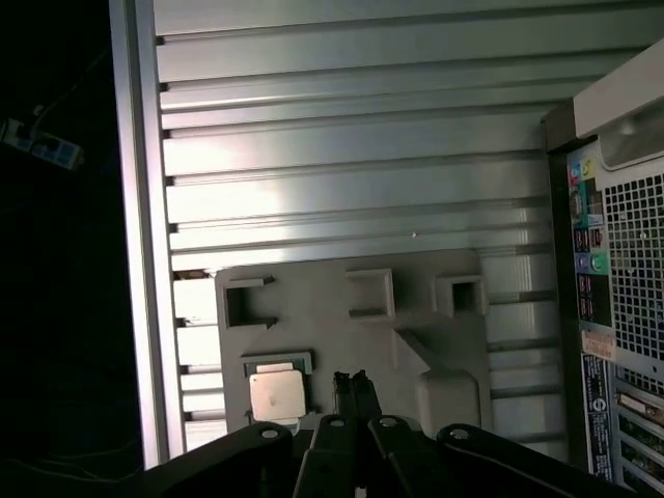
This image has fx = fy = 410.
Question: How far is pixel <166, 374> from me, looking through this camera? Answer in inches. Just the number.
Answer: 13.6

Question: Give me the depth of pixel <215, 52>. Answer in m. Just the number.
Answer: 0.343

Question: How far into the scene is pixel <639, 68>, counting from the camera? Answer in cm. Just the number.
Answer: 22.4

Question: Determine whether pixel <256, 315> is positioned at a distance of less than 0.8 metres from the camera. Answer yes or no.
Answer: Yes.

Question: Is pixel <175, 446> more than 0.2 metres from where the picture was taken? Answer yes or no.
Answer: Yes.

